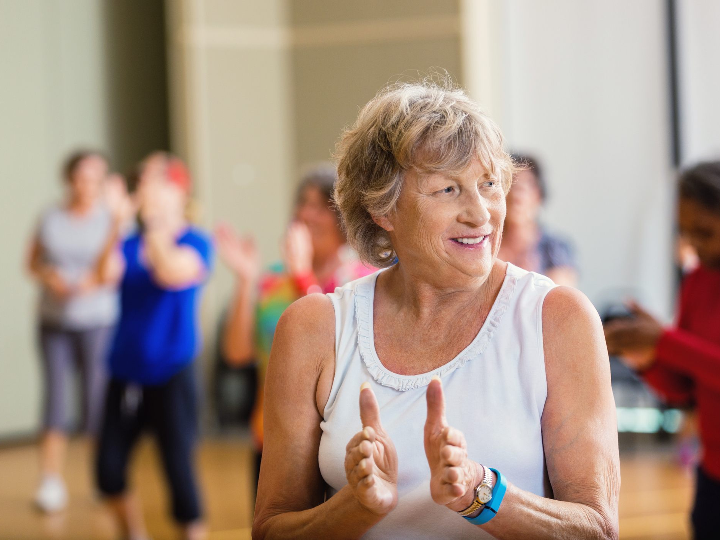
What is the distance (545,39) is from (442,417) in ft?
29.1

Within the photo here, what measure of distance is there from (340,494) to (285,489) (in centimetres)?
26

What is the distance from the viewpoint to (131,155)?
12460 millimetres

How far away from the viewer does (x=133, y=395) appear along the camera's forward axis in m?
5.98

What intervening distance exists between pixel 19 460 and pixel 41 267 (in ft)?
6.10

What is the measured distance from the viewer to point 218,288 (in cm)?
1109

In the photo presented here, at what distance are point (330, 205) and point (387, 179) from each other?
224cm

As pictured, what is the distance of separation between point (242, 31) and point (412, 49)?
4.09 ft

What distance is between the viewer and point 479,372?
8.85 feet

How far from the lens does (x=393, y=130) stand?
2734mm

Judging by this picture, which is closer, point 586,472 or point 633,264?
point 586,472

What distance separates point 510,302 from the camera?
2797mm

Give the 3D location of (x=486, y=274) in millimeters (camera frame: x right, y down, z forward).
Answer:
(223, 8, 2764)

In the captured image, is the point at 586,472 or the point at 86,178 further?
the point at 86,178

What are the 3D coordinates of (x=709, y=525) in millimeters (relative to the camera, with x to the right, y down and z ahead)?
(943, 690, 4231)

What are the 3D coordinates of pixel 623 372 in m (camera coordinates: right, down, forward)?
(1.60, 0.62, 9.53)

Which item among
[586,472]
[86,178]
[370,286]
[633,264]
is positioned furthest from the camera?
[633,264]

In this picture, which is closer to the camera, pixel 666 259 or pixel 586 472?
pixel 586 472

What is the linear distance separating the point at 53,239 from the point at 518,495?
6.92 m

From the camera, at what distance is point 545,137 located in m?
10.9

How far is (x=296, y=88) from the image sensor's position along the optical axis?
11.5 meters

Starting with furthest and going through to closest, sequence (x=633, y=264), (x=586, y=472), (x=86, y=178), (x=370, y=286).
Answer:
(x=633, y=264), (x=86, y=178), (x=370, y=286), (x=586, y=472)

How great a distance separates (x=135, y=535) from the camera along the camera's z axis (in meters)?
6.15
